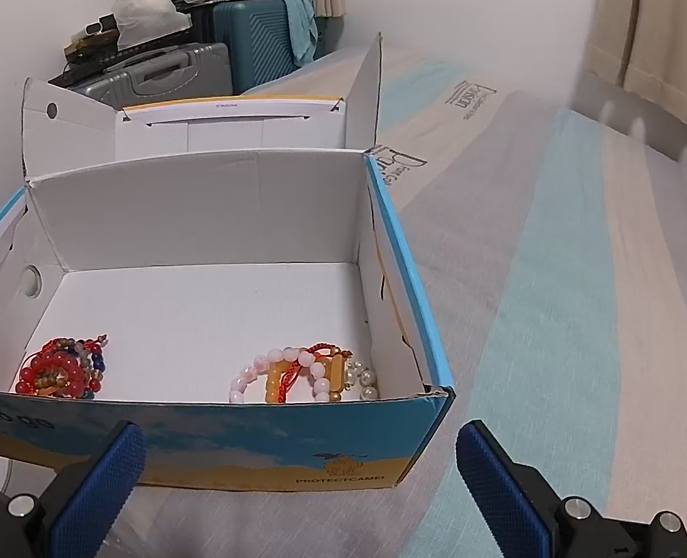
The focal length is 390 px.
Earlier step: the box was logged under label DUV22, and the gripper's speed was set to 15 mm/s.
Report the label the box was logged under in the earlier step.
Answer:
The box was logged under label DUV22.
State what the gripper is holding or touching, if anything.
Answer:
The gripper's jaws are open and not holding anything.
Please determine how far apart the point at (487, 366) and the bed near (576, 318) are.
Answer:
Estimated: 14.4 cm.
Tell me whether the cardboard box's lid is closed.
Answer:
No, it's open.
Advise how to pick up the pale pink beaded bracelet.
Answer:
Pinch it gently and lift slowly without snagging.
